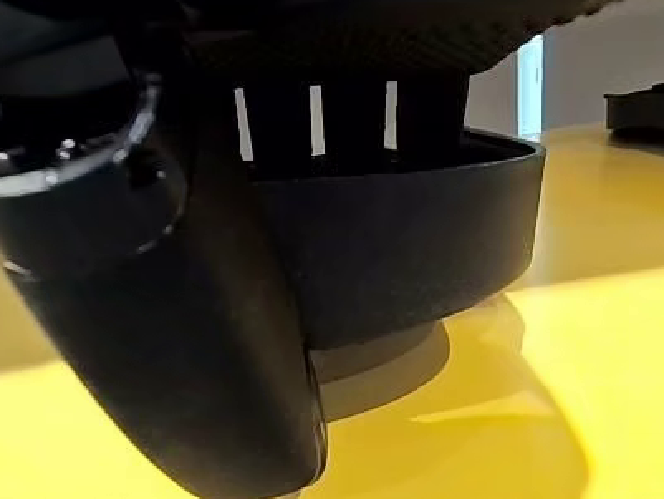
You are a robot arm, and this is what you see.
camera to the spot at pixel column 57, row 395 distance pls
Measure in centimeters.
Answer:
The depth is 14.8 cm.
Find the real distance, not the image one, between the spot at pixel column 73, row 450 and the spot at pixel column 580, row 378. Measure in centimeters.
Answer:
Best guess: 12.9 cm.
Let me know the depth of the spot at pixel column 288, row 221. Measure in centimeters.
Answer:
It's about 7.5 cm away.
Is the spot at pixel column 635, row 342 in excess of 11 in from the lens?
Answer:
No
